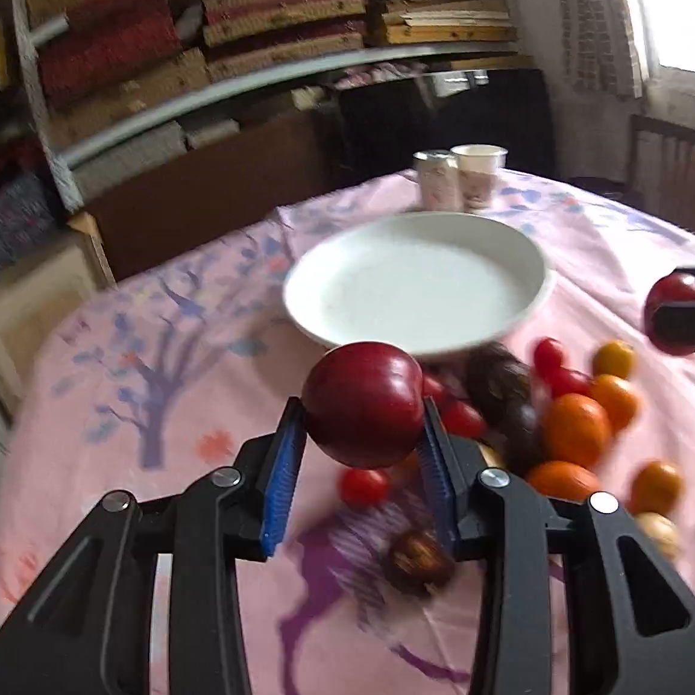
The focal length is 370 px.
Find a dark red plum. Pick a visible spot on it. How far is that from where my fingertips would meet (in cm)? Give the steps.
Where the fingertips would meet: at (358, 413), depth: about 13.1 cm
Dark red plum: at (362, 403), depth: about 10.4 cm
Forward = object depth - fingertip depth = 10.4 - 13.1 = -2.7 cm
Right of the fingertips: about 0.1 cm
Down from the fingertips: about -1.0 cm
Total distance = sqrt(forward^2 + right^2 + down^2) = sqrt((-2.7)^2 + 0.1^2 + (-1.0)^2) = 2.9 cm
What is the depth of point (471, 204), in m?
0.517
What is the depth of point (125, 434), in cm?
28.3
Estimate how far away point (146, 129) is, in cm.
93.7
